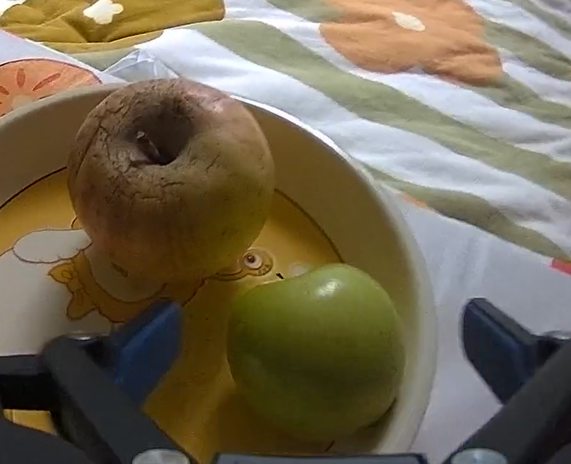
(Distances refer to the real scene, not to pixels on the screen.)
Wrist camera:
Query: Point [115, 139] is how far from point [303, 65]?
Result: That's roughly 0.480m.
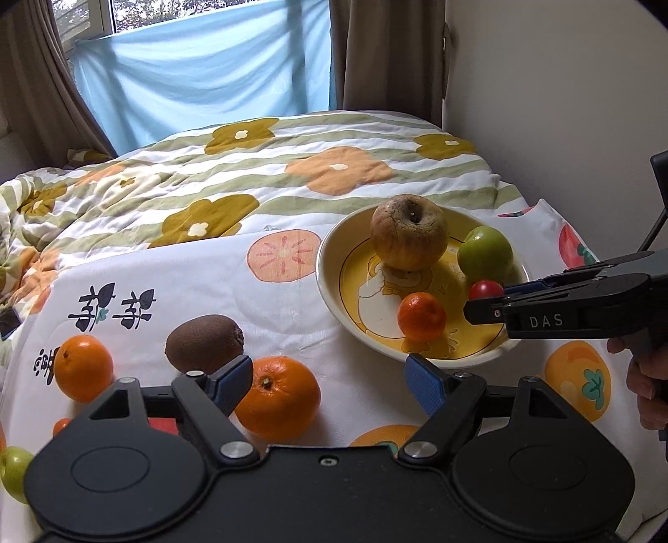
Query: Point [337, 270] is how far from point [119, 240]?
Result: That's roughly 0.713m.
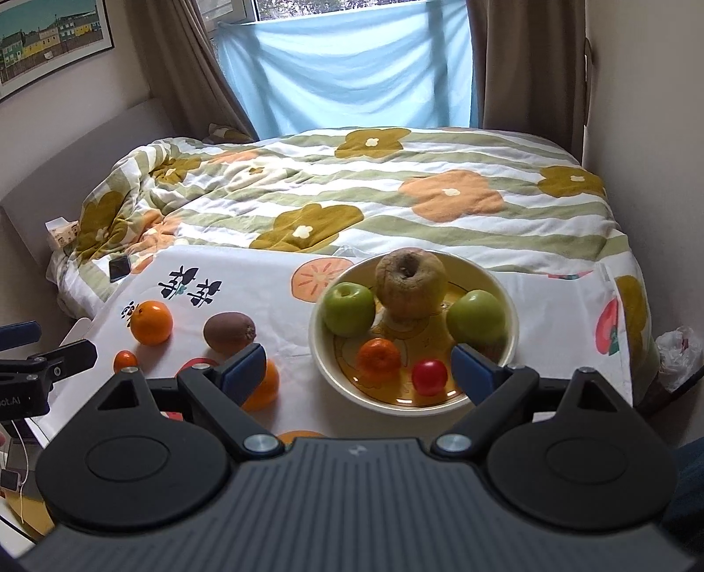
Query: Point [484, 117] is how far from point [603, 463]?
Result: That's roughly 1.521m.
